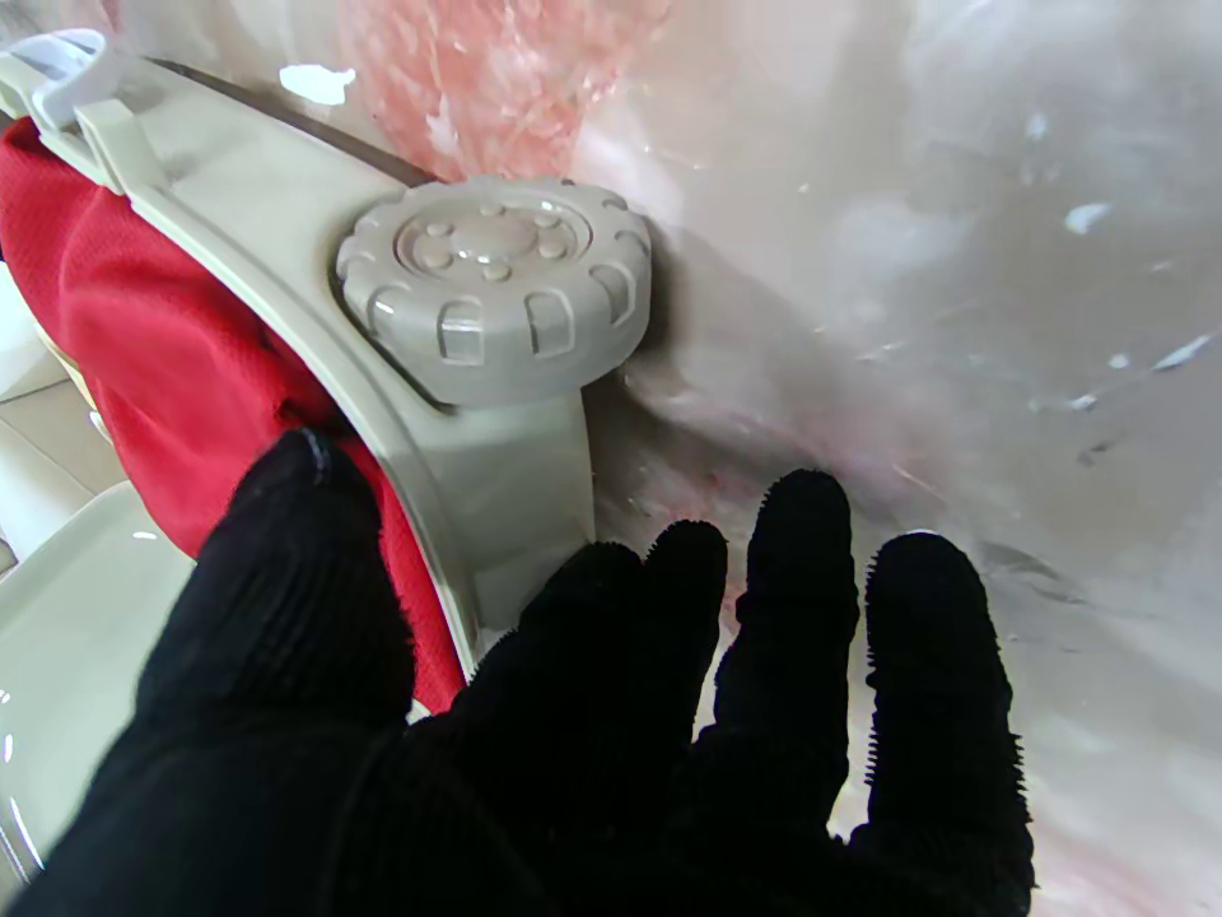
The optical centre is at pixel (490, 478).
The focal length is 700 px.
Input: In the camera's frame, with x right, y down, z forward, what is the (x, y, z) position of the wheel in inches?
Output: [-0.1, -1.1, 4.3]
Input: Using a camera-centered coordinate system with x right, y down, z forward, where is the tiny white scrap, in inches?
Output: [-2.2, -4.2, 7.5]
